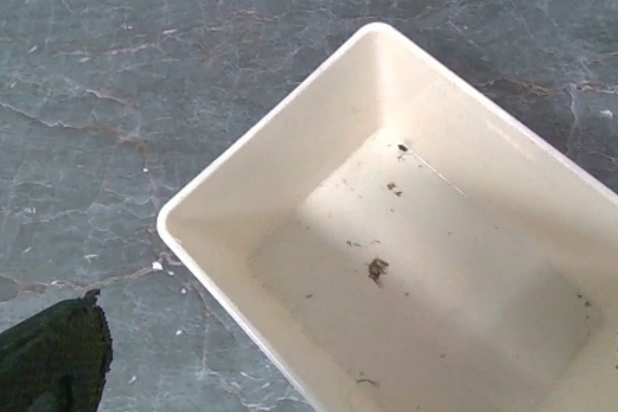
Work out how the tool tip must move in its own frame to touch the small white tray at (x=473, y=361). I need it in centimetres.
right by 5 cm, down by 10 cm, forward by 8 cm
